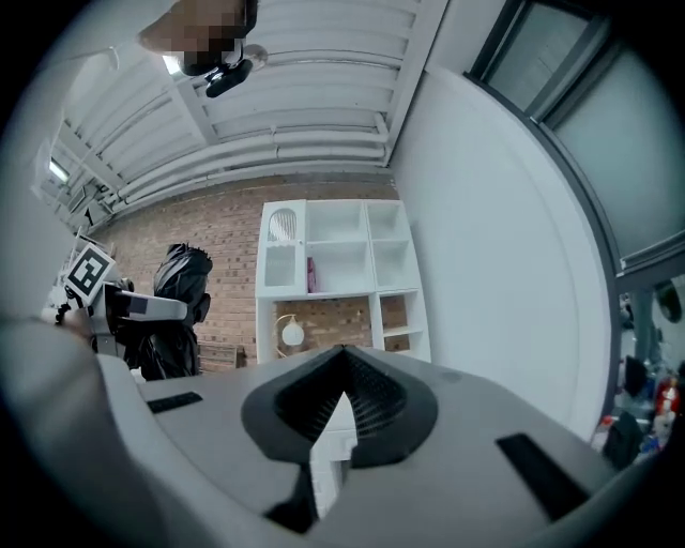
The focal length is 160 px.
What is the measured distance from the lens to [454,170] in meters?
0.75

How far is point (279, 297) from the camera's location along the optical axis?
35.50 inches

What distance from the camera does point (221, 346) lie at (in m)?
1.04

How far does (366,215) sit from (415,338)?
919mm

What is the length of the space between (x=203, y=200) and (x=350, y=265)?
180.3 centimetres

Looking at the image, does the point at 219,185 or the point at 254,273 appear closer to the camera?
the point at 254,273

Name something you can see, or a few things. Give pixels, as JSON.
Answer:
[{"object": "umbrella", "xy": [177, 288]}]

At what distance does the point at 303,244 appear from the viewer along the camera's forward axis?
97.5 cm

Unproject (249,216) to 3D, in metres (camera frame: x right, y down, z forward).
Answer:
(-0.911, -0.495, 1.370)

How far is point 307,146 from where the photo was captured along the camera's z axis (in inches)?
50.02

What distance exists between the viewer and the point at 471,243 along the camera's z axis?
0.71 metres

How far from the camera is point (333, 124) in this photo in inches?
53.83

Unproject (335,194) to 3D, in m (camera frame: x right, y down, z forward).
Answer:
(-0.099, -0.733, 1.505)

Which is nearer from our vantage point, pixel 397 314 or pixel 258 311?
pixel 258 311

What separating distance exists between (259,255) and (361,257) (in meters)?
0.72

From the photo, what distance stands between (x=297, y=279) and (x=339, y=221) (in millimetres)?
630

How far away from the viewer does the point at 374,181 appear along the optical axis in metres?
1.60

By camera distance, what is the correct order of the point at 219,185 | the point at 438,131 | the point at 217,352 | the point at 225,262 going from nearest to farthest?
the point at 438,131, the point at 217,352, the point at 225,262, the point at 219,185
